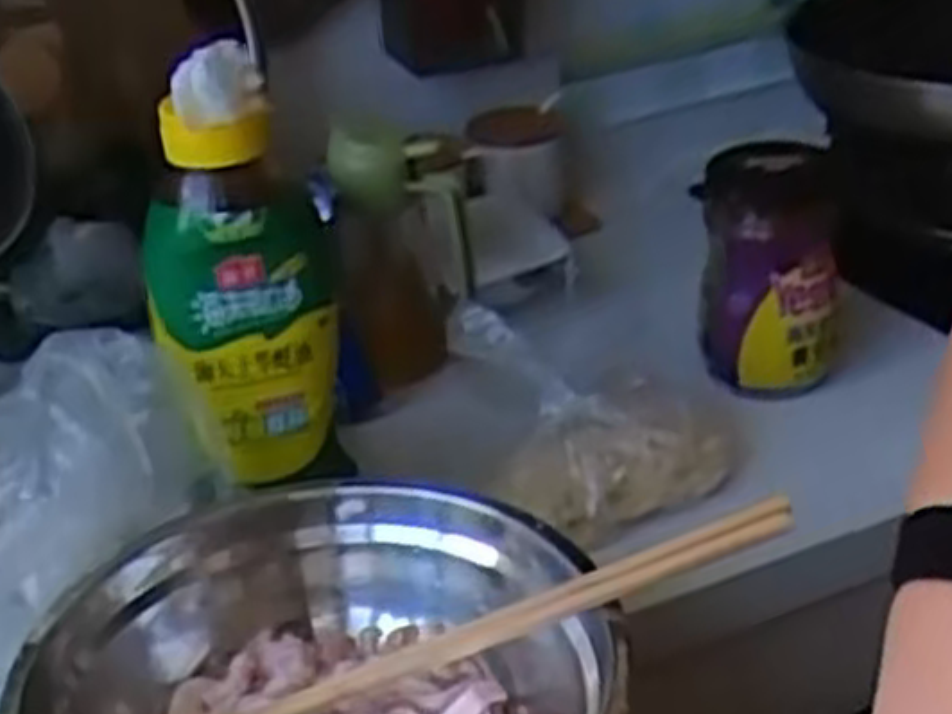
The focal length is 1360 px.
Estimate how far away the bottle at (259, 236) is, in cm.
69.1
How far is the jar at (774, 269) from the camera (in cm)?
89.9
